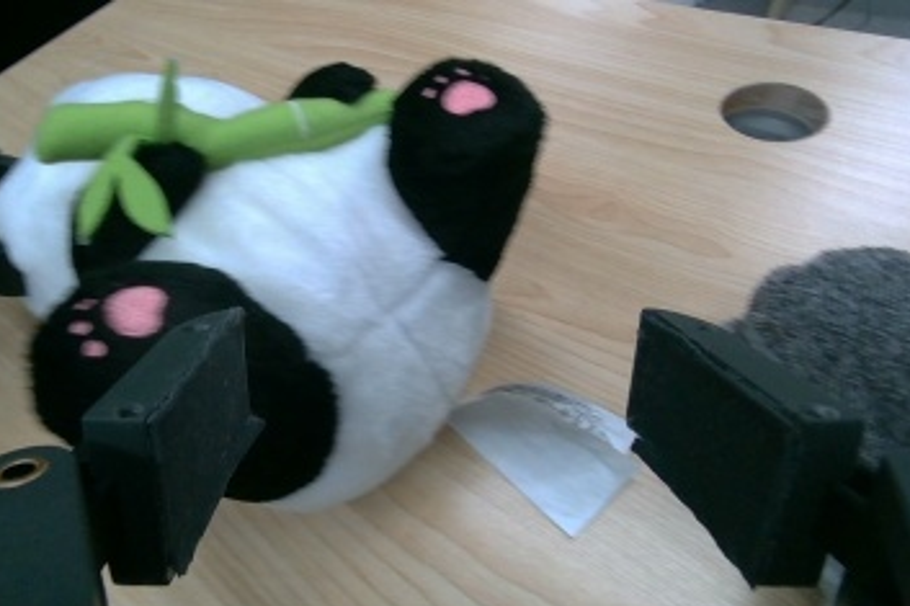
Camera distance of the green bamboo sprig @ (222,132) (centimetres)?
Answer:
17.2
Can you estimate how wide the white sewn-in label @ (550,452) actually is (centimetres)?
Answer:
5.7
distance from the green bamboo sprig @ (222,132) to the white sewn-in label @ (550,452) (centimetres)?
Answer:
16.1
